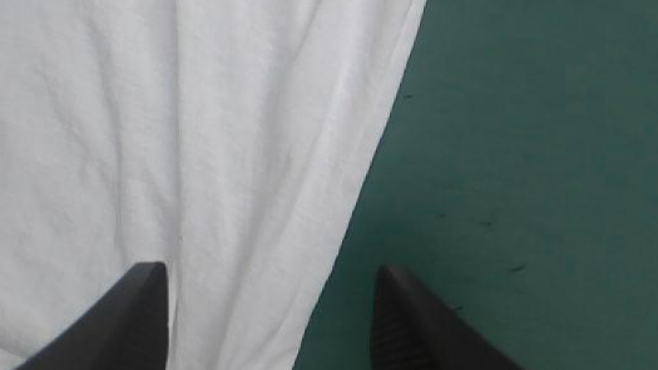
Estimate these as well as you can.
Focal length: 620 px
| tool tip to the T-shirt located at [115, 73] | 0.22 m |
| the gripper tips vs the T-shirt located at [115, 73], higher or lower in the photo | lower |
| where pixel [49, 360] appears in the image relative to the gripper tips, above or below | below |
